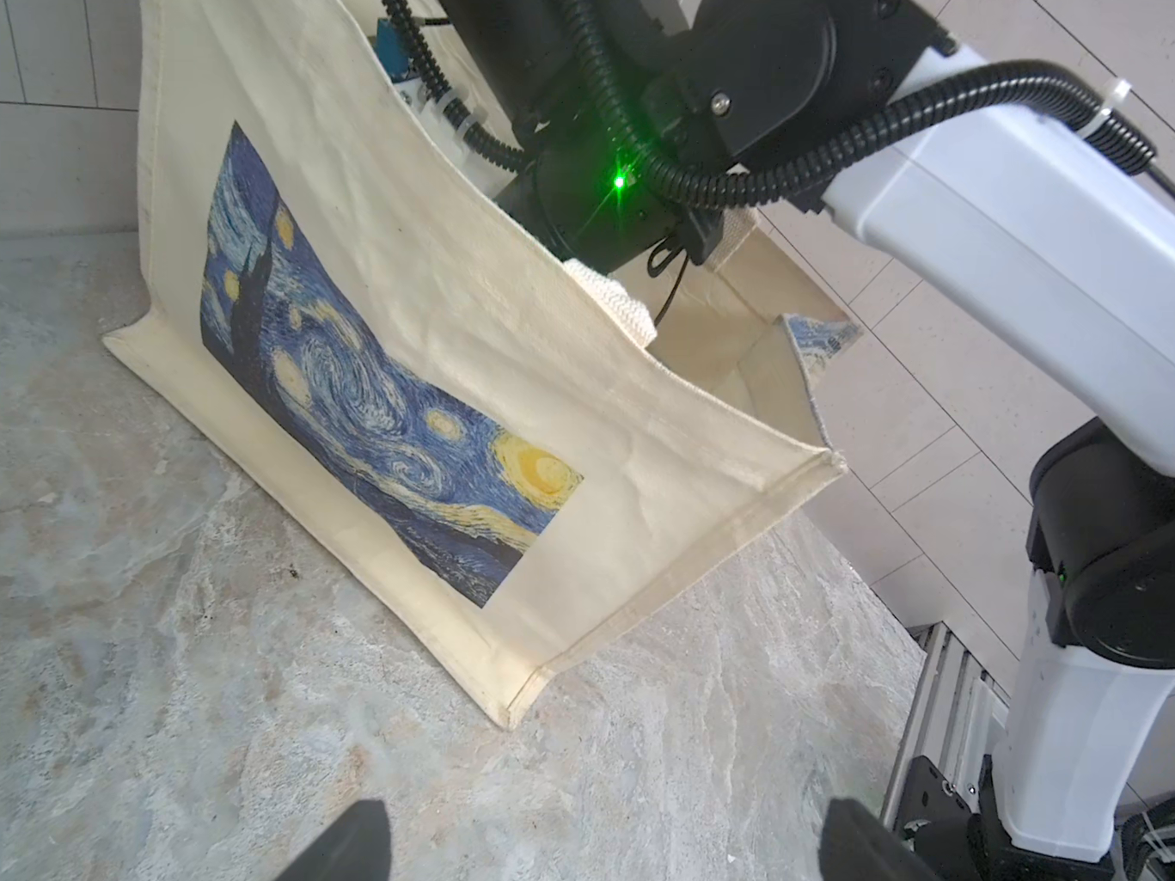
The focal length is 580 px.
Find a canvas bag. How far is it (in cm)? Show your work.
Location: (516, 469)
Opposite edges: (141, 6), (718, 562)
Size in the image = sqrt((718 - 141)**2 + (562 - 6)**2) = 801 px
True size ~ 33.3 cm
Depth = focal length * true size / size in the image = 580 * 33.3 / 801 = 24.1 cm
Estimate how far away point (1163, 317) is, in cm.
19.9
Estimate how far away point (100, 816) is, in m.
0.26
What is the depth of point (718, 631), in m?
0.52
